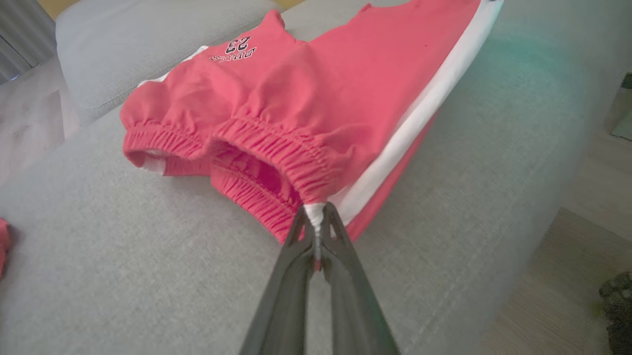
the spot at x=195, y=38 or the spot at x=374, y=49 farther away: The spot at x=195, y=38.
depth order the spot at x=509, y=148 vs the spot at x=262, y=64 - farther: The spot at x=262, y=64.
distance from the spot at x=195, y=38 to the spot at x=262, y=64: 38.1 cm.
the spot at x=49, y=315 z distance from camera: 15.1 cm.
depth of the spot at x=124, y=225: 18.4 cm.
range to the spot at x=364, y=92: 20.5 cm.
